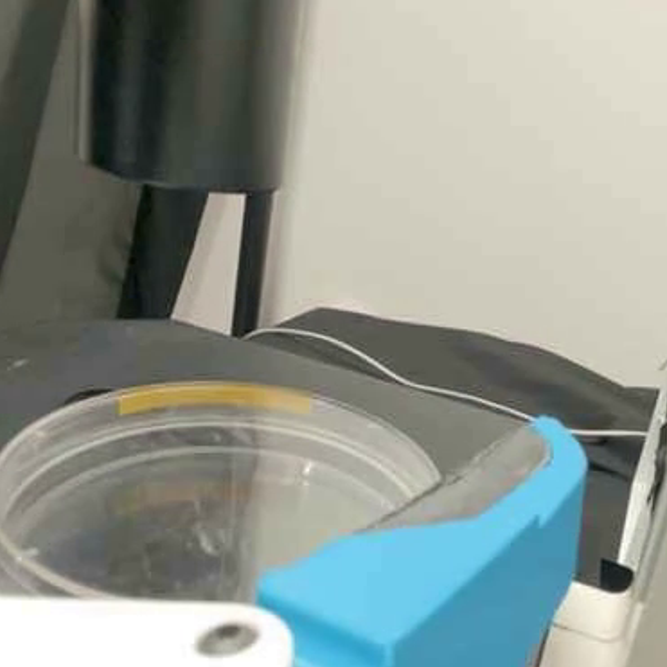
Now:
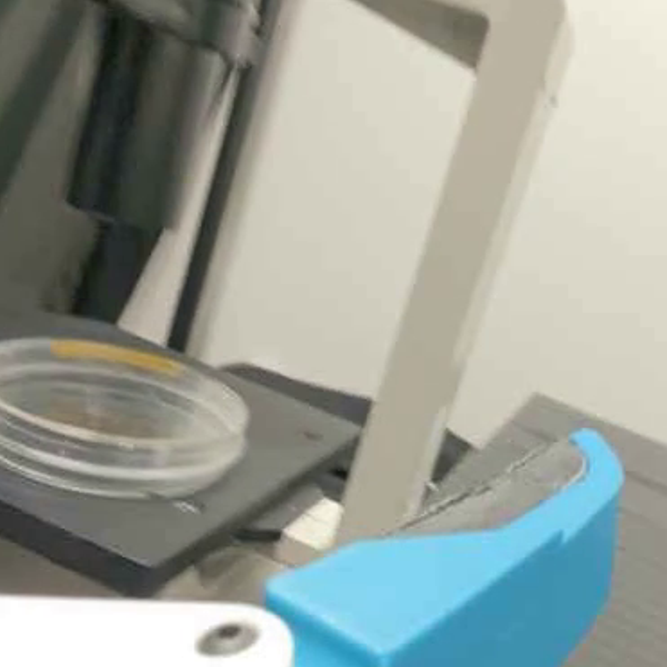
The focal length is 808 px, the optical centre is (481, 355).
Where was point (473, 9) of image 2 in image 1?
out of view
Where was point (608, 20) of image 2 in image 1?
out of view
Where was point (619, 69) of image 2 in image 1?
out of view
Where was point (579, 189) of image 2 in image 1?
out of view
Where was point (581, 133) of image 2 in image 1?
out of view
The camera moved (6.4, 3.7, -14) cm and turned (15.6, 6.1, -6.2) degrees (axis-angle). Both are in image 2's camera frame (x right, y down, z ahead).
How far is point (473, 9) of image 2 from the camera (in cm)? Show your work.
In image 1: out of view, so can't triangulate
Estimated depth ≈ 26.2 cm
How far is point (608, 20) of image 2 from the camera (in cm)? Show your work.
In image 1: out of view, so can't triangulate
Estimated depth ≈ 89.1 cm
